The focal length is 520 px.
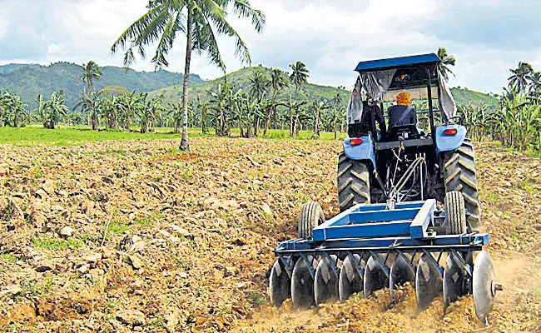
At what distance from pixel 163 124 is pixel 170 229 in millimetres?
70633

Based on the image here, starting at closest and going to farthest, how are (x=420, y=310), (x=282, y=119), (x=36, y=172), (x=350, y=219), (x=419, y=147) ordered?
1. (x=420, y=310)
2. (x=350, y=219)
3. (x=419, y=147)
4. (x=36, y=172)
5. (x=282, y=119)

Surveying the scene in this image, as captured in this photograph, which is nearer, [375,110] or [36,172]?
[375,110]

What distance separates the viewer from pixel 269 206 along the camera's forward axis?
927 centimetres

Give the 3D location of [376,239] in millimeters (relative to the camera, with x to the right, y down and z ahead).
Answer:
(930, 639, 4586)

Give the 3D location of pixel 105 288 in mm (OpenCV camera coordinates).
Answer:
(-1811, 1337, 5734)

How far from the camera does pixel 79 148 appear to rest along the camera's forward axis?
1795 centimetres

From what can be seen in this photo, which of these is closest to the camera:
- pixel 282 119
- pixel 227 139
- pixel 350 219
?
pixel 350 219

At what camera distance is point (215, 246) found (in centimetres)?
723

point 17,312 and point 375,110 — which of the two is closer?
point 17,312

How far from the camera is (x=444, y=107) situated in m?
6.57

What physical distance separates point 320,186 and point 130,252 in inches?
234

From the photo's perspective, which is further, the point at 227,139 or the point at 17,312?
the point at 227,139

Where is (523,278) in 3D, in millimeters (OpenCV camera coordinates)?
(2520, 1117, 5219)

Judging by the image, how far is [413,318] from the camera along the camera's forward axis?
421cm

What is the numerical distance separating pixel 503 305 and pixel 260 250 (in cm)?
332

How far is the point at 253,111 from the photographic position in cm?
4284

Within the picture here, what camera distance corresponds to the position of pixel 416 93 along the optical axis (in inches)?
325

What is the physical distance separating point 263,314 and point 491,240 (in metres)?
3.47

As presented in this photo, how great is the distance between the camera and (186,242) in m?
7.13

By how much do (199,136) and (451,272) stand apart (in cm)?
3327

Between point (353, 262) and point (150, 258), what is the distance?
2.97 meters

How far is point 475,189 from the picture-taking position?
20.2ft
